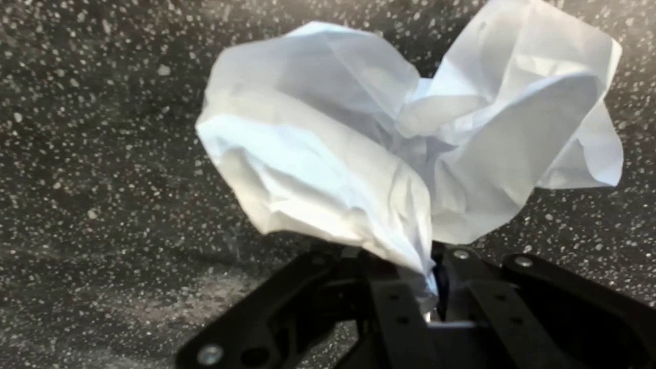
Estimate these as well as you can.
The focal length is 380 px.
Question: closer one? the spot at (435, 144) / the spot at (630, 212)
Tell me briefly.
Answer: The spot at (435, 144).

Question: depth of the spot at (220, 300)
Answer in a sentence.
Answer: I'd say 0.197 meters.

Question: Which is closest to the camera between the spot at (388, 274) and the spot at (23, 48)? Answer in a sentence.
Answer: The spot at (388, 274) is closest.

Question: Seen from the camera, which is farther off, the spot at (406, 249) or the spot at (281, 245)? Answer in a sentence.
Answer: The spot at (281, 245) is further away.

